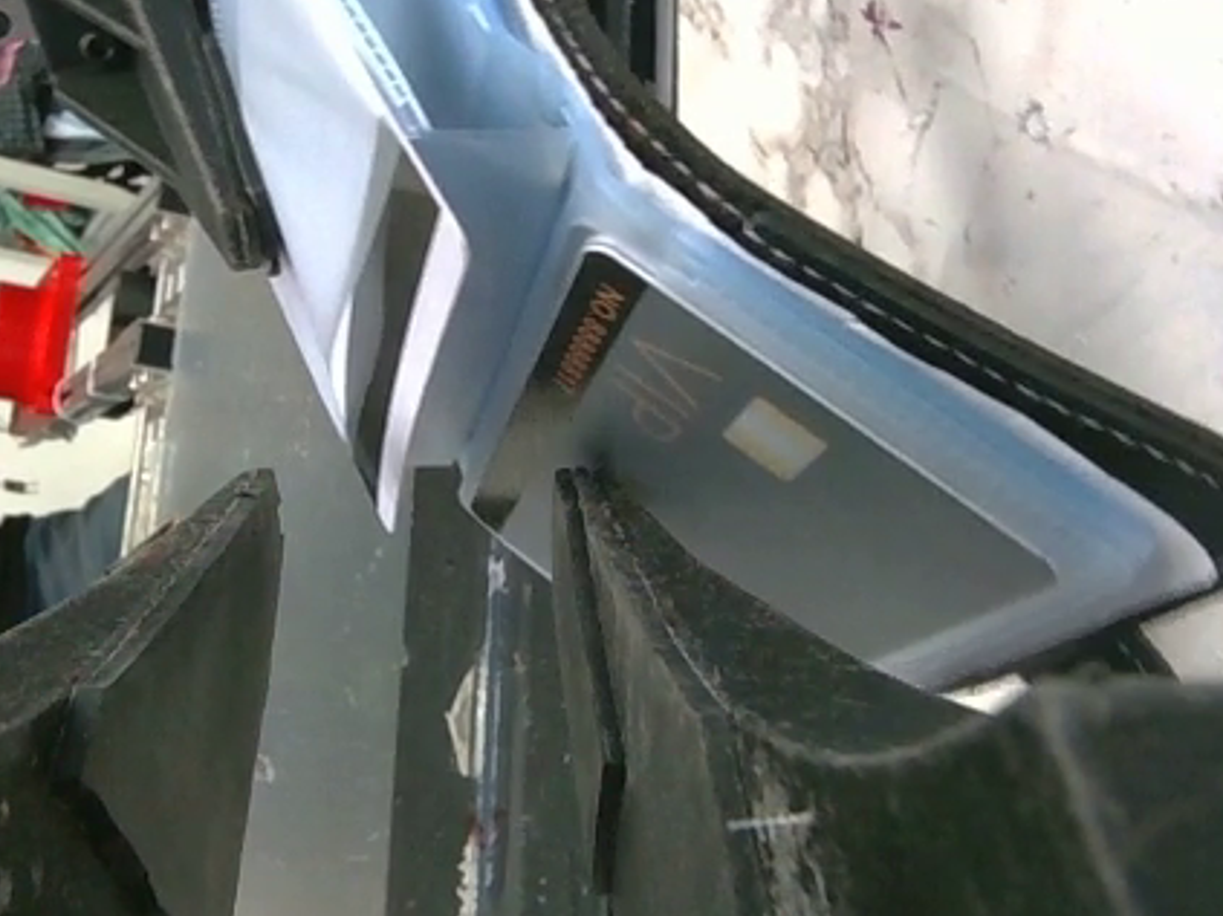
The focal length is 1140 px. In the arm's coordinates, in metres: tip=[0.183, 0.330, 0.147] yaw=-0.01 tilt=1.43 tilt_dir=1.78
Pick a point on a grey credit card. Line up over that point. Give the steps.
Grey credit card: at (756, 475)
Where the gripper would land: (531, 514)
Offset right in the picture ≈ 0.037 m
Offset up in the picture ≈ -0.004 m
Picture right, in the arm's axes = (cos(yaw), sin(yaw)) = (cos(-0.01), sin(-0.01)) = (1.000, -0.010)
Picture up, in the arm's axes = (-sin(yaw), cos(yaw)) = (0.010, 1.000)
Move = offset right · picture right + offset up · picture up = 0.037 · (1.000, -0.010) + (-0.004) · (0.010, 1.000) = (0.037, -0.004) m
Goal = tip + move = (0.183, 0.330) + (0.037, -0.004) = (0.220, 0.326) m
Length of the move = √(0.037² + (-0.004)²) = 0.037 m
Lined up before moving (within 0.02 m)? 0.037 ≥ 0.02, so no
